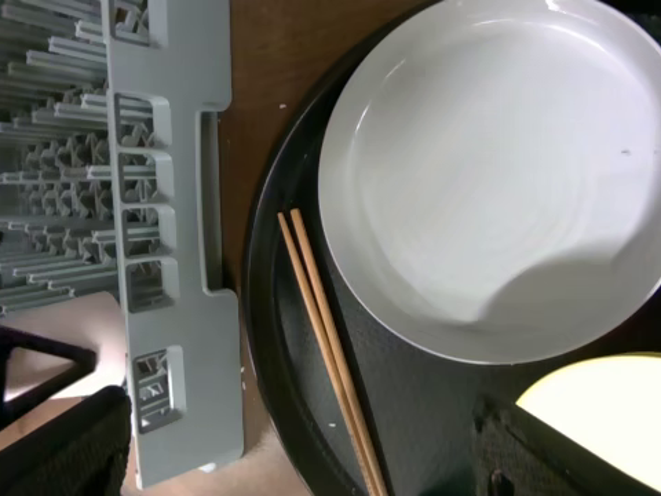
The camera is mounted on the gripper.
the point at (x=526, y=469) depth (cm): 7
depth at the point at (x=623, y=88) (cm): 20
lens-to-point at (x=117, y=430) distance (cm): 9
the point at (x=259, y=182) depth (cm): 33
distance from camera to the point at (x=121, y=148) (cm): 30
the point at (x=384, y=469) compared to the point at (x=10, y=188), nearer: point at (x=384, y=469)
